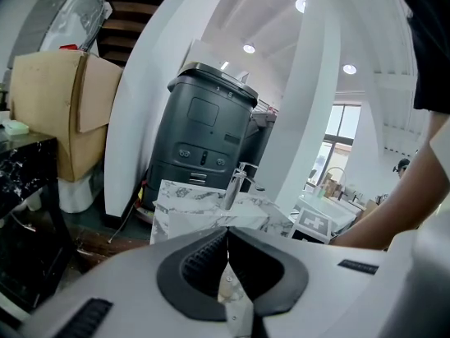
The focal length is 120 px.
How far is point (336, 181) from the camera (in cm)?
394.1
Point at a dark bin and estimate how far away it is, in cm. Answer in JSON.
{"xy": [203, 131], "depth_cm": 66.8}
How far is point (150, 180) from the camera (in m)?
0.678
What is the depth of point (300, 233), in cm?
16.5
